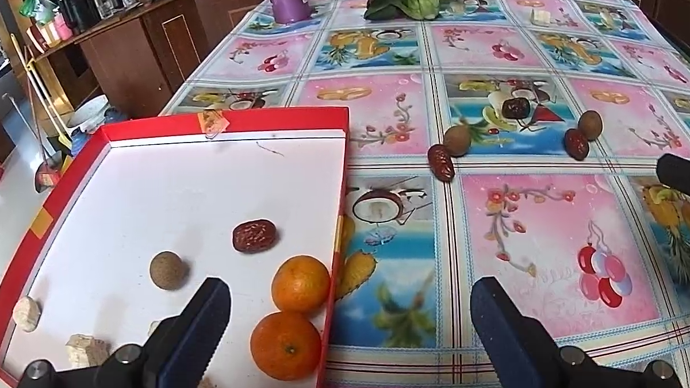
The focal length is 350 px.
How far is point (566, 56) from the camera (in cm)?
36.2
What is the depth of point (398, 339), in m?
0.17
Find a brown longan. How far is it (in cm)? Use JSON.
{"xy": [170, 269], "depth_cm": 18.9}
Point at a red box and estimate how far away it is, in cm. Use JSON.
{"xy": [234, 118], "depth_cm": 28.9}
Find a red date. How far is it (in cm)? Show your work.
Position in the image: (253, 236)
Edges: (232, 241), (277, 232)
Size in the image = sqrt((277 - 232)**2 + (241 - 232)**2) = 46 px
Physical size ~ 2.9 cm
Depth = focal length * physical size / size in the image = 350 * 2.9 / 46 = 22.1 cm
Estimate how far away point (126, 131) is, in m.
0.30
